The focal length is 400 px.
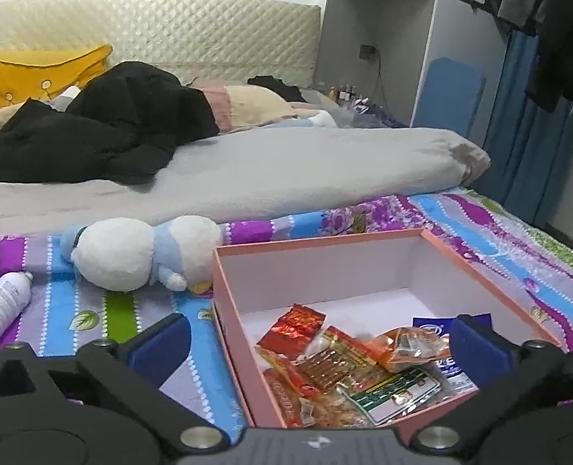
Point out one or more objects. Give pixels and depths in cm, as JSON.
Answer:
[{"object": "pink open box", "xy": [322, 247], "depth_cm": 57.0}, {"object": "green-edged pack", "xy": [392, 392], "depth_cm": 42.5}, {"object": "white-blue plush toy", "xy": [140, 253], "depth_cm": 54.5}]

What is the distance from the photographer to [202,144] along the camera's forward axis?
1.04 m

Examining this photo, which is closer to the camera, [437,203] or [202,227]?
[202,227]

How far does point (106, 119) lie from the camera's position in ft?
2.97

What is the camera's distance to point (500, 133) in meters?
2.35

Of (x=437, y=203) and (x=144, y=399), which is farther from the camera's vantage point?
(x=437, y=203)

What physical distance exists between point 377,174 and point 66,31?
158.4 cm

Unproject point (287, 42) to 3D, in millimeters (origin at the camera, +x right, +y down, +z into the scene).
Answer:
(-11, -1019, 1997)

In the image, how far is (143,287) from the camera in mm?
604

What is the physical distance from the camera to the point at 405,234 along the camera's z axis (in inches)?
24.14

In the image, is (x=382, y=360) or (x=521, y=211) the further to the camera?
(x=521, y=211)

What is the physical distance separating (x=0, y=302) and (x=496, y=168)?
274.0 centimetres

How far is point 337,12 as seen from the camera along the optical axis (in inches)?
80.43

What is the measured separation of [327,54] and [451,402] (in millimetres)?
2188

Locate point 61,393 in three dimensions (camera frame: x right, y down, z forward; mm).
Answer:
(-48, 34, 71)

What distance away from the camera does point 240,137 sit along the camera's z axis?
1086 millimetres

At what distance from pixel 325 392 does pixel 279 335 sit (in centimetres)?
11.8

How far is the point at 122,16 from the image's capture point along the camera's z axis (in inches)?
62.91
